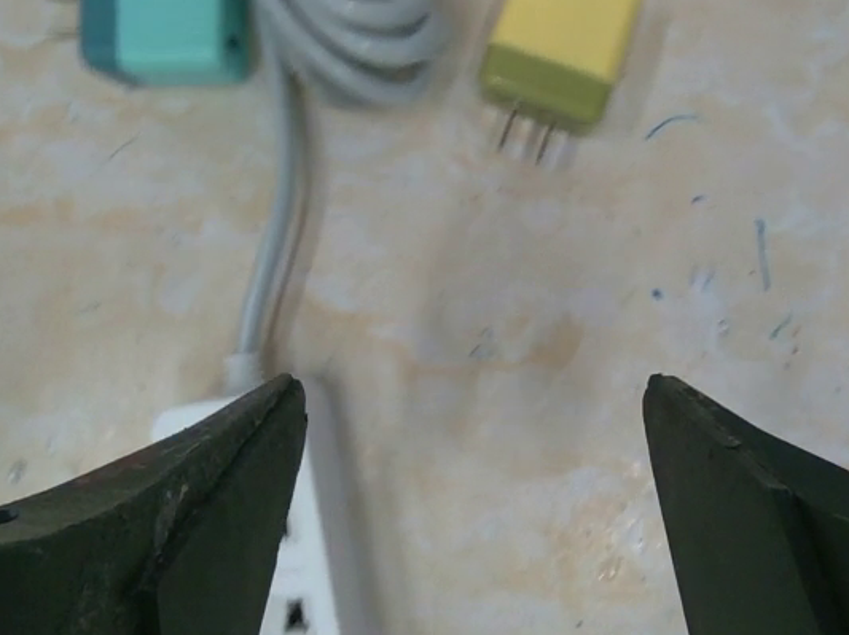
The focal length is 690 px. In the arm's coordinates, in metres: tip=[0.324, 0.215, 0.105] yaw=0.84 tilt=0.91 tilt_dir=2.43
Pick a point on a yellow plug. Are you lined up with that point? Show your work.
Yellow plug: at (563, 42)
Going straight down, the gripper lands at: (489, 363)
Gap right in the picture ≈ 0.022 m
Gap up in the picture ≈ 0.099 m
Picture right, in the arm's axes = (cos(yaw), sin(yaw)) = (cos(0.84), sin(0.84)) = (0.667, 0.745)
Picture up, in the arm's axes = (-sin(yaw), cos(yaw)) = (-0.745, 0.667)
Move = gap right · picture right + gap up · picture up = 0.022 · (0.667, 0.745) + 0.099 · (-0.745, 0.667) = (-0.059, 0.082) m
Target = tip + move = (0.324, 0.215) + (-0.059, 0.082) = (0.265, 0.297) m
Distance to move = √((-0.059)² + 0.082²) = 0.101 m
Lined up (within 0.02 m)? 0.101 ≥ 0.02, so no
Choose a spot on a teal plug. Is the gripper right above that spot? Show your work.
Teal plug: at (161, 10)
Going straight down, the gripper lands at: (489, 363)
Gap right in the picture ≈ -0.102 m
Gap up in the picture ≈ 0.110 m
Picture right, in the arm's axes = (cos(yaw), sin(yaw)) = (cos(0.84), sin(0.84)) = (0.667, 0.745)
Picture up, in the arm's axes = (-sin(yaw), cos(yaw)) = (-0.745, 0.667)
Move = gap right · picture right + gap up · picture up = -0.102 · (0.667, 0.745) + 0.110 · (-0.745, 0.667) = (-0.150, -0.003) m
Target = tip + move = (0.324, 0.215) + (-0.150, -0.003) = (0.174, 0.212) m
Distance to move = √((-0.150)² + (-0.003)²) = 0.150 m
Lined up (within 0.02 m)? 0.150 ≥ 0.02, so no
